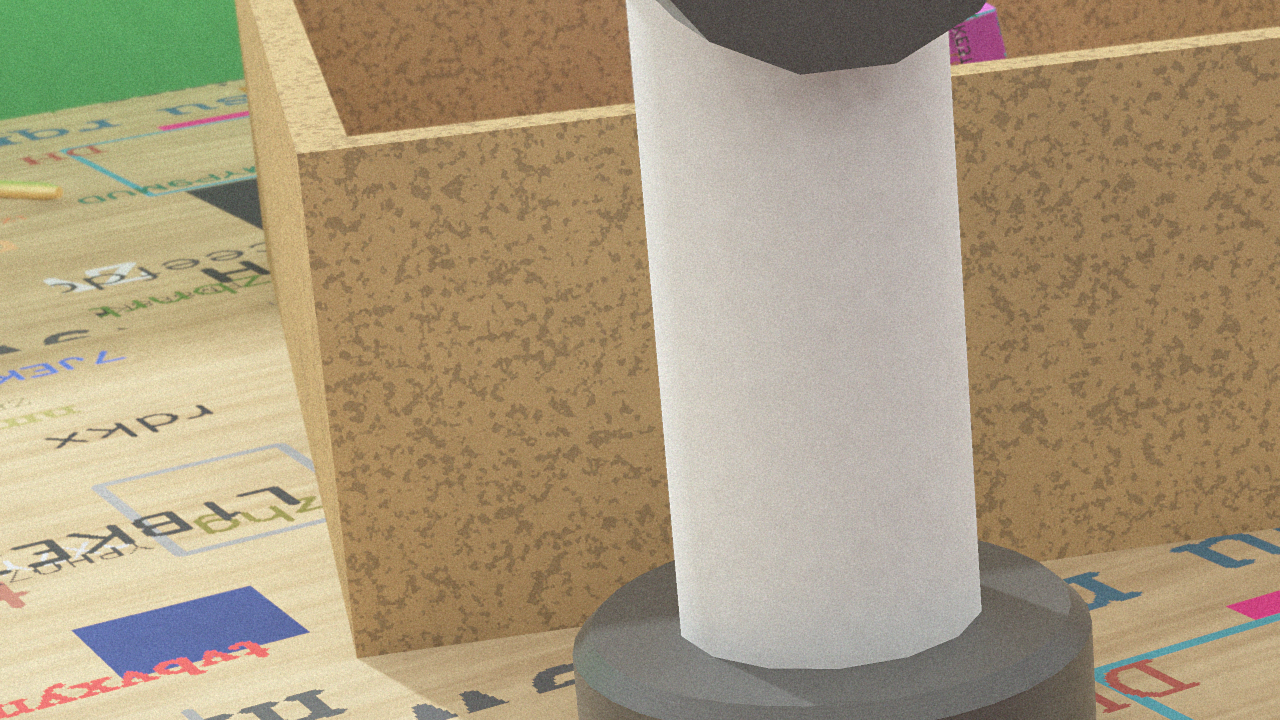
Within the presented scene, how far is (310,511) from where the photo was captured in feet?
2.674

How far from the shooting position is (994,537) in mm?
729

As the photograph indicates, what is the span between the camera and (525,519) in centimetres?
70.8

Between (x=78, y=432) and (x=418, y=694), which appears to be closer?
(x=418, y=694)

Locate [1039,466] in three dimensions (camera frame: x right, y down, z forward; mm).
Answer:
(95, 25, 726)

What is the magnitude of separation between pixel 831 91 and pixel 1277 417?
221 millimetres

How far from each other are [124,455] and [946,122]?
0.370m

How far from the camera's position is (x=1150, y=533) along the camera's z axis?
2.413ft

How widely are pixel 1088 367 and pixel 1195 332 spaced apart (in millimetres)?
27

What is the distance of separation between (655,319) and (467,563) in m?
0.136

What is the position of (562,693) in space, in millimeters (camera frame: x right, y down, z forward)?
(-17, 74, 679)

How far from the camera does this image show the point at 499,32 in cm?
107.0

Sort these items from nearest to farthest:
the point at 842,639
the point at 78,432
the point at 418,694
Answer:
the point at 842,639 → the point at 418,694 → the point at 78,432

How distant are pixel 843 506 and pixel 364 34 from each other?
521 mm

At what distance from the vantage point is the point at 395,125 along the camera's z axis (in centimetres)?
107.3

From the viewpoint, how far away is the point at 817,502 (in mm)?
578

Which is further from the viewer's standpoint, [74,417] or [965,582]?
[74,417]

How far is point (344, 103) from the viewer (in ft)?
3.502

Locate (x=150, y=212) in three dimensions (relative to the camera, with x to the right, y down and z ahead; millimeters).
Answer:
(-188, -57, 1177)

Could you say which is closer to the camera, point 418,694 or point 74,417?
point 418,694

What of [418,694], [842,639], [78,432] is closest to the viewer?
[842,639]

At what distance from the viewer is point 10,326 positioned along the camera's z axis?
102.9 centimetres

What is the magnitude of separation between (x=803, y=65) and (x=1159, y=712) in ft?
0.589
